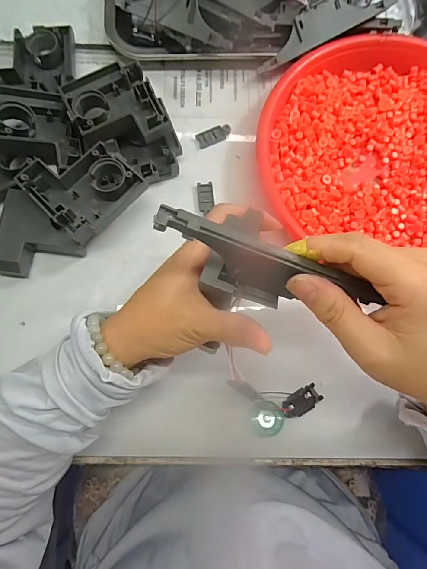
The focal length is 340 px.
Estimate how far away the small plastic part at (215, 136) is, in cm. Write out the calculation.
Endpoints: (197, 142), (231, 128)
True span ≈ 3.6 cm
Span in the image = √((231 - 197)² + (142 - 128)²) = 37 px
Depth = focal length × true span / span in the image = 340 × 3.6 / 37 = 33.1 cm
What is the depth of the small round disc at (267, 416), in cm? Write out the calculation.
Endpoints: (267, 400), (267, 437)
True span ≈ 3.0 cm
Span in the image = 437 - 400 = 37 px
Depth = focal length × true span / span in the image = 340 × 3.0 / 37 = 27.6 cm
